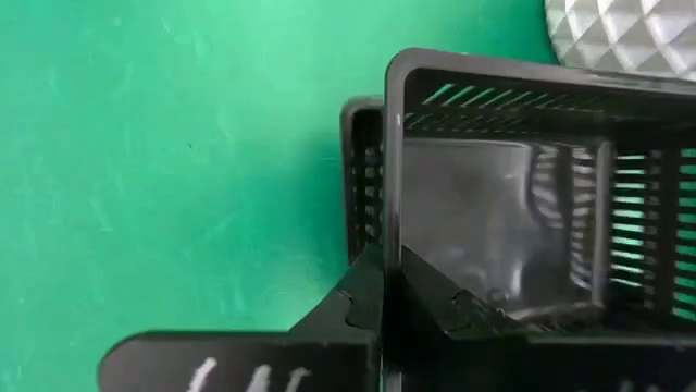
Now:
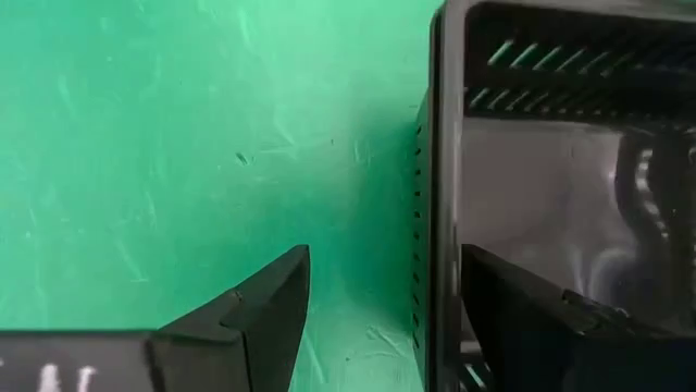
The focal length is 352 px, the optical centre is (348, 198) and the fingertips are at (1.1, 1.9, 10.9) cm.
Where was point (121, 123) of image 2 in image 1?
[97, 114]
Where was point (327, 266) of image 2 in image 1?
[269, 225]
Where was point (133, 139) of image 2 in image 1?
[106, 127]
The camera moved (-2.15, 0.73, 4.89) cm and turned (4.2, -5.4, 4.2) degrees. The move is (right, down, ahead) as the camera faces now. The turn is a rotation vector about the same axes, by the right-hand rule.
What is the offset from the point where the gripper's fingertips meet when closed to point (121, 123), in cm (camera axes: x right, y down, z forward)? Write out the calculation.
In image 1: (97, 114)
Lens distortion: small
Without the rotation = (97, 114) rotated by (-4.2, 5.4, -4.2) degrees = (143, 161)
Parallax in y = 161 - 123 = 38 px
Pixels from centre = 161 - 198 = -37 px
Depth = (focal length × move down - pixels from centre × move ahead) / parallax = (352 × 0.73 - (-37) × 4.89) / 38 = (256.96 - (-180.93)) / 38 = 437.89 / 38 = 11.5 cm
Right of the camera = (x - centre x) × depth / focal length = (121 - 348) × 11.5 / 352 = -7.4 cm
Down from the camera = (y - centre y) × depth / focal length = (123 - 198) × 11.5 / 352 = -2.5 cm
From the fingertips = (right, down, depth) - fingertips = (-7.4, -2.5, 11.5) - (1.1, 1.9, 10.9) = (-8.5, -4.4, 0.6) cm
Would the fingertips close on that exact spot? no
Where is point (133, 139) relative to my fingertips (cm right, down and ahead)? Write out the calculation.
In image 1: (106, 127)
Lens distortion: small
Without the rotation = (106, 127) rotated by (-4.2, 5.4, -4.2) degrees = (151, 172)
Parallax in y = 172 - 139 = 33 px
Pixels from centre = 172 - 198 = -26 px
Depth = (focal length × move down - pixels from centre × move ahead) / parallax = (352 × 0.73 - (-26) × 4.89) / 33 = (256.96 - (-127.14)) / 33 = 384.1 / 33 = 11.6 cm
Right of the camera = (x - centre x) × depth / focal length = (133 - 348) × 11.6 / 352 = -7.1 cm
Down from the camera = (y - centre y) × depth / focal length = (139 - 198) × 11.6 / 352 = -1.9 cm
From the fingertips = (right, down, depth) - fingertips = (-7.1, -1.9, 11.6) - (1.1, 1.9, 10.9) = (-8.2, -3.8, 0.7) cm
Would the fingertips close on that exact spot? no
